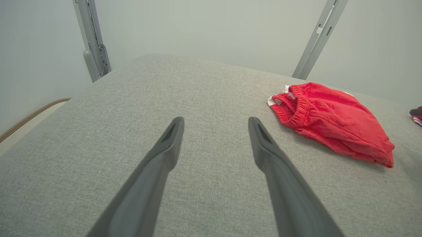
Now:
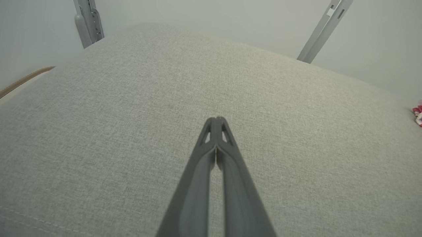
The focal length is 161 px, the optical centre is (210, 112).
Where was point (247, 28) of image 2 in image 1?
[242, 51]
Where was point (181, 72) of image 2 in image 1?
[181, 99]
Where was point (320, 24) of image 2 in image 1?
[311, 42]
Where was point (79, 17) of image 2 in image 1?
[88, 52]
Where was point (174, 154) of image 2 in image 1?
[177, 176]
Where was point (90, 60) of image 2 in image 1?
[99, 93]
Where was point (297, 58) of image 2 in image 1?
[292, 75]
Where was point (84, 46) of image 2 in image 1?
[93, 80]
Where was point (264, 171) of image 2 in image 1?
[263, 188]
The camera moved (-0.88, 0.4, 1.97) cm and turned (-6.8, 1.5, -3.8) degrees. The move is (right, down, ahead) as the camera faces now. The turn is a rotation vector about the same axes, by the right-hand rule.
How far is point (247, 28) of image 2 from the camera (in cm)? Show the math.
Match in image 1: (242, 51)
Lens distortion: small
With the camera's turn undone = (242, 51) rotated by (6.8, -1.5, 3.8) degrees = (244, 31)
Parallax in x = 244 - 247 = -3 px, too small to triangulate
Depth: about 69.4 cm
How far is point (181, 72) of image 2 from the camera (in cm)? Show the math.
Match in image 1: (181, 99)
Lens distortion: small
With the camera's turn undone = (181, 99) rotated by (6.8, -1.5, 3.8) degrees = (178, 77)
Parallax in y = 77 - 72 = 5 px, too small to triangulate
Depth: about 27.4 cm
